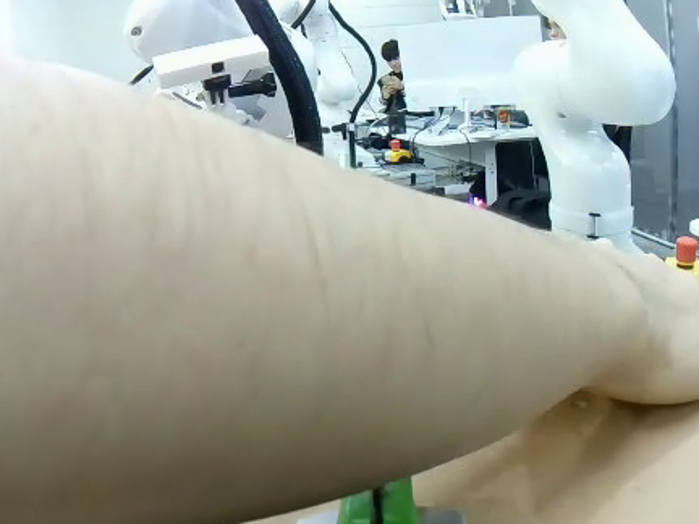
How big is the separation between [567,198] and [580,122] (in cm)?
10.1

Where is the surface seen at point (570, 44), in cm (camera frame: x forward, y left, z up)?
(63.3, -26.2, 26.2)

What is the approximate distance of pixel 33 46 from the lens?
3351 mm

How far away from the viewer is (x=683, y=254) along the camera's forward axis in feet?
2.669

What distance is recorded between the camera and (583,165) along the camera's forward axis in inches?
27.17

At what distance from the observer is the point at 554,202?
0.748 m

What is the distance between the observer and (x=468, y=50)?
7.174 feet

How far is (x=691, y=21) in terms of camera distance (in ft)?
8.844

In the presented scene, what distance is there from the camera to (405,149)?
2515 mm

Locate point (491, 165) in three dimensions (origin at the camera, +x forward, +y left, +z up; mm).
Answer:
(2466, -611, 421)

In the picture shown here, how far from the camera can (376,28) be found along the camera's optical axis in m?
5.204

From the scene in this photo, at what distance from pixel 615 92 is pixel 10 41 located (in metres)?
3.634

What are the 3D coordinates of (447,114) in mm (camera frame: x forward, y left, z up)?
(2492, -428, 652)

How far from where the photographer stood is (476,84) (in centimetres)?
222.9
